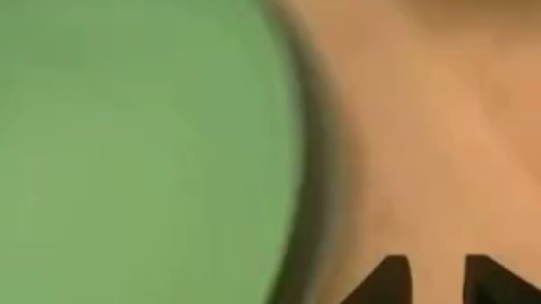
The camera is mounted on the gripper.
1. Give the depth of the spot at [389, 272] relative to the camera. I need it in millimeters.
94 millimeters.
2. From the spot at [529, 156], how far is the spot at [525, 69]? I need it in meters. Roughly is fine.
0.04 meters.
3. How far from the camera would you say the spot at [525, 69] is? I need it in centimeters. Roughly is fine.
21 centimeters.
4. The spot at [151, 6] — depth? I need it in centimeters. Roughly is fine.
24 centimeters.
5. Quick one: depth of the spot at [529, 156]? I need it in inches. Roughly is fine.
8 inches.
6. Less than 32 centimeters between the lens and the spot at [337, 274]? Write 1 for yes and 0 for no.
1
